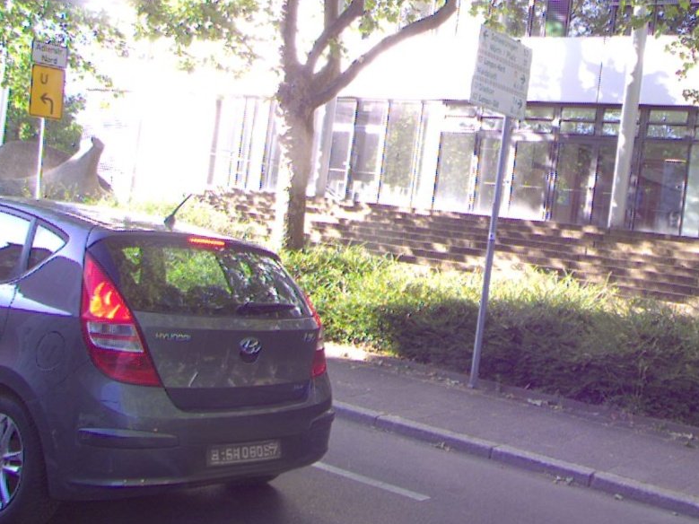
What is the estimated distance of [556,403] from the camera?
8730 mm

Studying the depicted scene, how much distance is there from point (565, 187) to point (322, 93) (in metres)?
21.6

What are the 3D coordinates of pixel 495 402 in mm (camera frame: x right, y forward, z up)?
(1464, 8664, -1337)

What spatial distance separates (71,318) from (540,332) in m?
6.24

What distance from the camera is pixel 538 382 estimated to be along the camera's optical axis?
9029mm

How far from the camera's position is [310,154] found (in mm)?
12306

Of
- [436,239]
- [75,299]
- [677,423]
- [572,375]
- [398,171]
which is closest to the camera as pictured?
[75,299]

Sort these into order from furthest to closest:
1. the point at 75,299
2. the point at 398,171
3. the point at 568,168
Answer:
the point at 398,171
the point at 568,168
the point at 75,299

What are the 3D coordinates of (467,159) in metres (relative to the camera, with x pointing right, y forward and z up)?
(3.61, 26.39, 2.99)

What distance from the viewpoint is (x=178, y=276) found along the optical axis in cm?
436

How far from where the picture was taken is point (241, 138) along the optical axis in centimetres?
3104

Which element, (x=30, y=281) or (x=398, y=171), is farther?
(x=398, y=171)

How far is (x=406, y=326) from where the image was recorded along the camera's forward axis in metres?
10.2

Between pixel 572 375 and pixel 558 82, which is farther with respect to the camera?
pixel 558 82

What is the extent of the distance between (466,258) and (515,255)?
1006 mm

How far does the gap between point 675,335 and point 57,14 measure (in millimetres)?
16758

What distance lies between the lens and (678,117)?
84.2 feet

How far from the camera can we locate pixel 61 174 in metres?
16.8

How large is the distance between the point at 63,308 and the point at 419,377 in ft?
19.3

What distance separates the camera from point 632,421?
8.20 m

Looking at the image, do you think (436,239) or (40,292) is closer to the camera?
(40,292)

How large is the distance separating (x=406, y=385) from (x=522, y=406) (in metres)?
1.26

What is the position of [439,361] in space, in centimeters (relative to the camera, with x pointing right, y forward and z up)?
(102, 981, -106)
